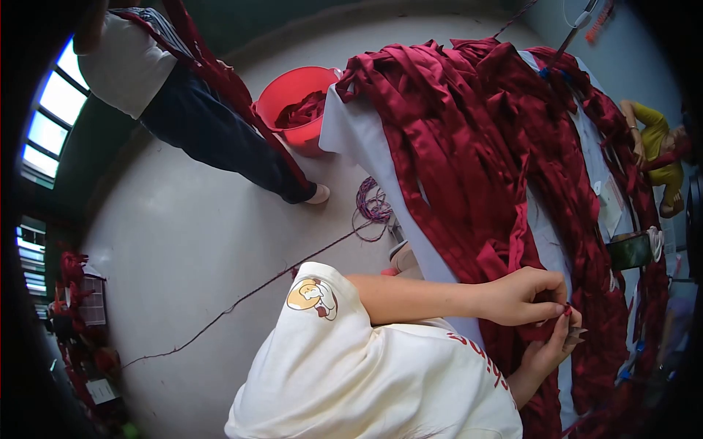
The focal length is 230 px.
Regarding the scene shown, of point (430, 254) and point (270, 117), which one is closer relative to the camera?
point (430, 254)

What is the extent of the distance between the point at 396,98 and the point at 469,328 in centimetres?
43.3

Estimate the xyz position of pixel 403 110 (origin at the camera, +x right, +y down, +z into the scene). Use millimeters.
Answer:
(71, -196, 343)

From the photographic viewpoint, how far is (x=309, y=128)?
1194 mm

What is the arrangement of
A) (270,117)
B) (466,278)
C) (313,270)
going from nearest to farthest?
1. (313,270)
2. (466,278)
3. (270,117)

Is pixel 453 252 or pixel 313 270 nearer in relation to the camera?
pixel 313 270

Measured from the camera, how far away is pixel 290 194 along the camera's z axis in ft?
3.505

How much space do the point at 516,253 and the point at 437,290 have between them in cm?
14.9

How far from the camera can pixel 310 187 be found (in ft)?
3.549

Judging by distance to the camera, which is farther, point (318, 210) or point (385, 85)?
point (318, 210)

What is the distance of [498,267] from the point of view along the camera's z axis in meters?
0.286

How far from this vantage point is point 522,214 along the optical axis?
309 millimetres

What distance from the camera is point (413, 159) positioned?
370 millimetres

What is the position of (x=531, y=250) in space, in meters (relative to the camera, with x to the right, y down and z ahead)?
(0.314, 0.047, 0.327)

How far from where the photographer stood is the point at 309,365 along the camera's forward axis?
0.439ft

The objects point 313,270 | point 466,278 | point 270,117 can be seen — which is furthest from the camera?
point 270,117

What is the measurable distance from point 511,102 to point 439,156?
0.224m

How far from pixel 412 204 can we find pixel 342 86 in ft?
0.898

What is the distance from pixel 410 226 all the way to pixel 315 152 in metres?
0.935

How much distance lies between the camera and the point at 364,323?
0.236 meters

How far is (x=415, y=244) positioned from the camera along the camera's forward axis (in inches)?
14.58

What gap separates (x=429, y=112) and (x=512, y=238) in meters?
0.253

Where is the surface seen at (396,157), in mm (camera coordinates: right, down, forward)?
(61, -119, 375)
